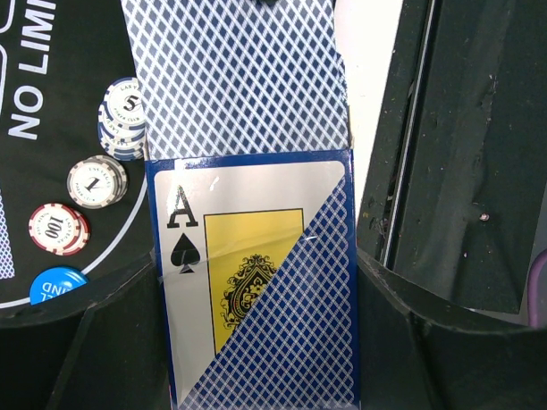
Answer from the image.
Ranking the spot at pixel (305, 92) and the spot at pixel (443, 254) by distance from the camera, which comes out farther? spot at pixel (443, 254)
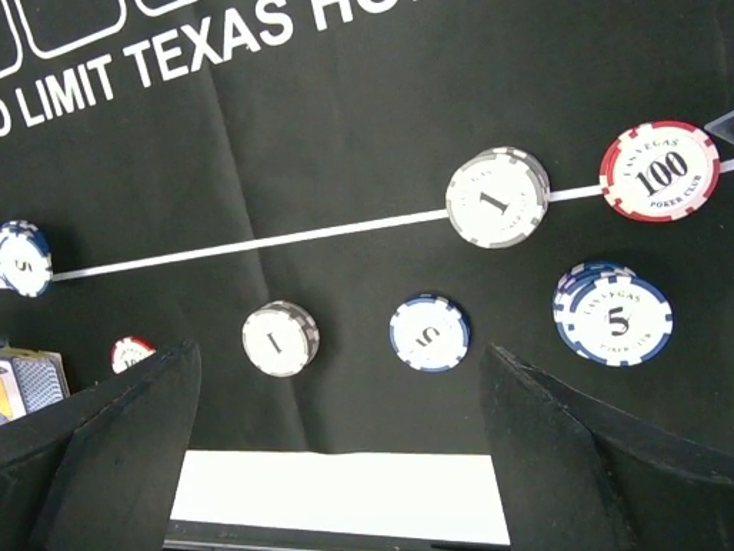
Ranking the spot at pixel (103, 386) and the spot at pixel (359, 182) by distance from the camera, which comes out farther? spot at pixel (359, 182)
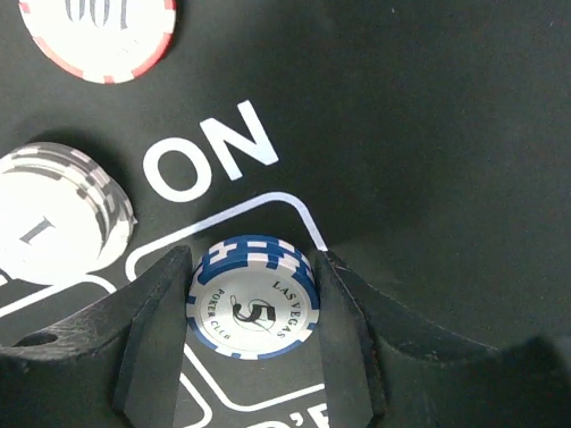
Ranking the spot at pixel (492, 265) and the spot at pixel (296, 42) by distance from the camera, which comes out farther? spot at pixel (492, 265)
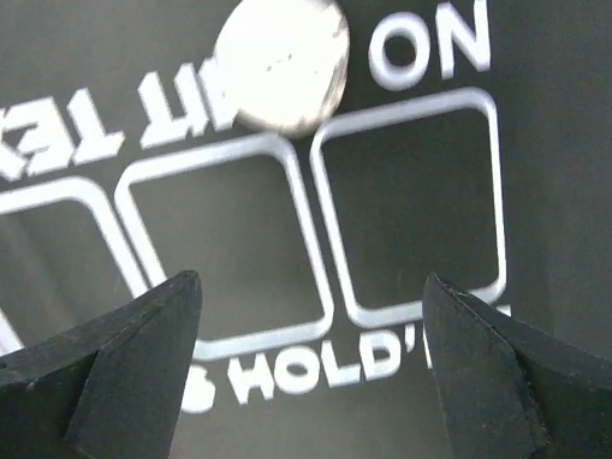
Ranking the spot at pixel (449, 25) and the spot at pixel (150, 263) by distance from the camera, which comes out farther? spot at pixel (150, 263)
